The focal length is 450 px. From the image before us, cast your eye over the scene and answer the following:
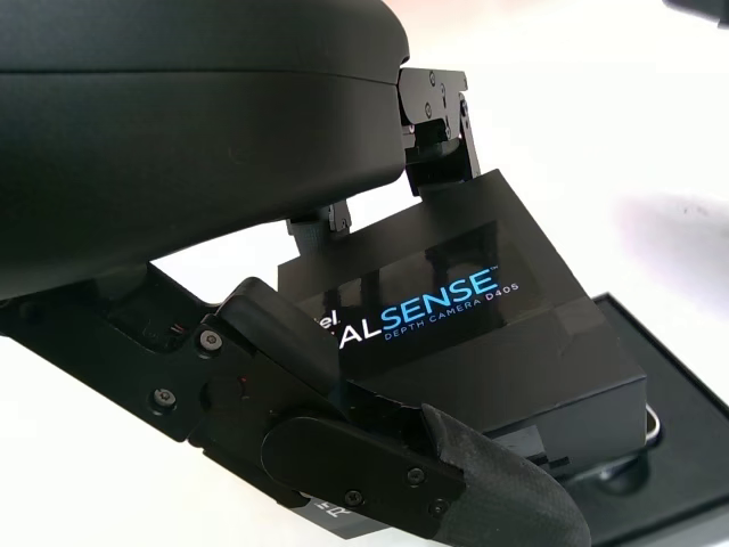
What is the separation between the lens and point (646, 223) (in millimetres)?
280

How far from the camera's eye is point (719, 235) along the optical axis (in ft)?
0.86

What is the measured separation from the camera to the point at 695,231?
10.52 inches
